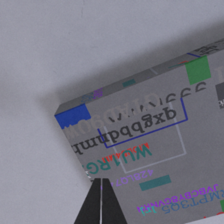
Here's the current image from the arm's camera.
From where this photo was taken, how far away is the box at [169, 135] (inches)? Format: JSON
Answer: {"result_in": 5.9}
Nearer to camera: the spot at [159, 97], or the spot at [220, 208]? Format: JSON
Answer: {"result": "spot at [159, 97]"}
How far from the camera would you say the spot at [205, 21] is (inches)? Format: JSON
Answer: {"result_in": 5.6}
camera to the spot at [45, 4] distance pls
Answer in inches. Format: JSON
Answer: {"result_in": 5.2}
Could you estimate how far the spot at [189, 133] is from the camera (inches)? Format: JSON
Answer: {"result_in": 5.9}
